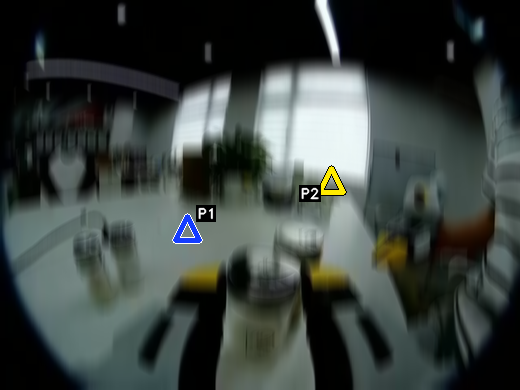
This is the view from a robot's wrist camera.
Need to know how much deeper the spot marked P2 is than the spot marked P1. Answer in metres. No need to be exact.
Looks like 1.7 m.

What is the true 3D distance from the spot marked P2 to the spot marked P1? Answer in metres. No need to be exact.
2.0 m

